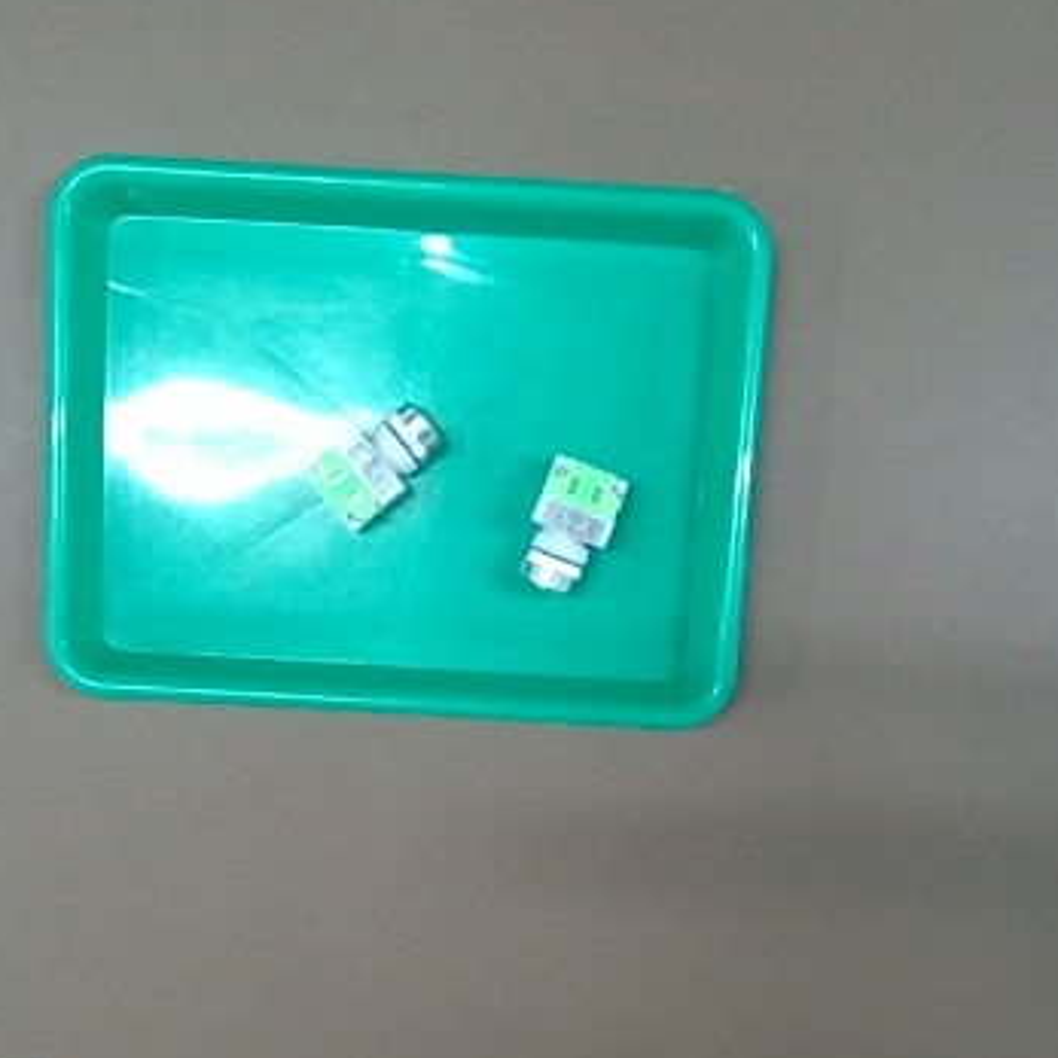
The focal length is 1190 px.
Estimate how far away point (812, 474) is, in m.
0.589
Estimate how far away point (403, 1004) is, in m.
0.627
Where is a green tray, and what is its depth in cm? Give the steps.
Position in the image: (242, 309)
Endpoints: (53, 423), (750, 462)
Size in the image = sqrt((750 - 53)**2 + (462 - 423)**2) = 698 px
Physical size ~ 33.3 cm
Depth = focal length * physical size / size in the image = 1190 * 33.3 / 698 = 56.8 cm
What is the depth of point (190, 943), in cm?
62.1
